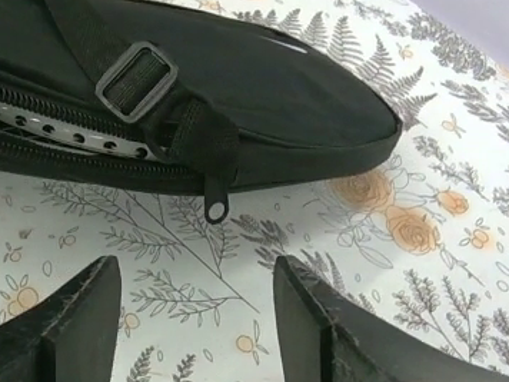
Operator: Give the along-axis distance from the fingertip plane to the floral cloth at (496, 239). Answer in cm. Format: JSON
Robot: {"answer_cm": 10.9}
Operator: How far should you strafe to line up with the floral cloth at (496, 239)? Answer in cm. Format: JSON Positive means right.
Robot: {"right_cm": 17.6}
